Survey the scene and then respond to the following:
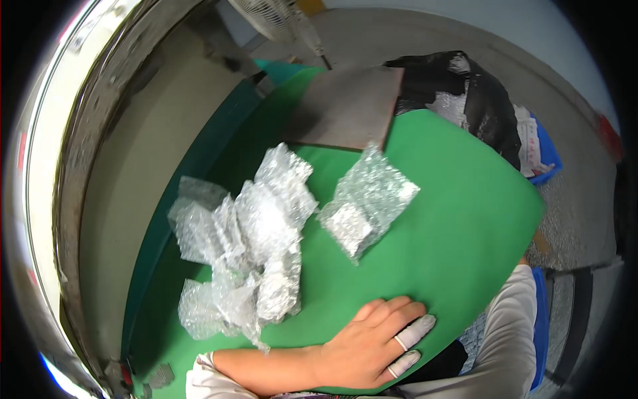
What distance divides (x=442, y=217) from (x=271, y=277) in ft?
0.685

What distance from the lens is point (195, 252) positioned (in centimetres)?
24.3

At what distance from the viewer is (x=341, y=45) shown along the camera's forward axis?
1786mm

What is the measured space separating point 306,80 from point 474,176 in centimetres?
39.3

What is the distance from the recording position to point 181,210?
247 millimetres

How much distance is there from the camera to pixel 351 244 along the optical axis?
0.236 metres

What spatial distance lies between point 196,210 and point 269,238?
0.116m

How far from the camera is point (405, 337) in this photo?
15.8 cm

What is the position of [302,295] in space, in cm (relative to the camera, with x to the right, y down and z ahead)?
(-2.2, 12.1, 26.7)

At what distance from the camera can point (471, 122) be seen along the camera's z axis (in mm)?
350

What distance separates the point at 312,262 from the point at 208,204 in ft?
0.696

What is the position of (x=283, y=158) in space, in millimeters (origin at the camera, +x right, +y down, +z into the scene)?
(-41, -59, 234)

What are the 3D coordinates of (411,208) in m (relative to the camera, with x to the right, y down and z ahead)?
(0.116, 0.000, 0.238)

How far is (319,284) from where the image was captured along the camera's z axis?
264 mm

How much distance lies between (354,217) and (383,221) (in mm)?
36

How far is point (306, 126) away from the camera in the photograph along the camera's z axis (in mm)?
348

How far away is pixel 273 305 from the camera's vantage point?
0.189 m
